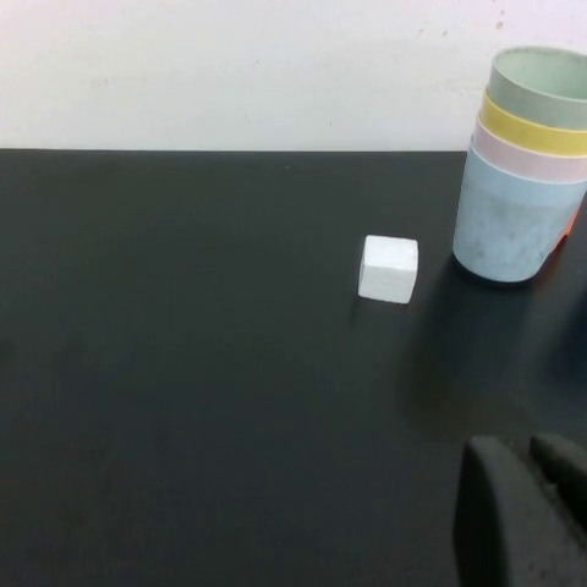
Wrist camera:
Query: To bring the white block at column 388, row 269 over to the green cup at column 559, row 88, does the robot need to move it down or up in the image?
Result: up
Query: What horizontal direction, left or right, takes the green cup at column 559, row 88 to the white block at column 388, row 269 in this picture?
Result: left
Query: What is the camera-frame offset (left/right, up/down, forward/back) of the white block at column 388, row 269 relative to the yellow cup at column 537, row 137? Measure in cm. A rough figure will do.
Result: left 7; down 7; forward 5
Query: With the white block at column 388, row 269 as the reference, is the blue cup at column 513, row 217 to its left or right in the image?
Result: right
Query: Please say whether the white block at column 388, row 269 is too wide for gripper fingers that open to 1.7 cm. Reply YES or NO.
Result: YES.
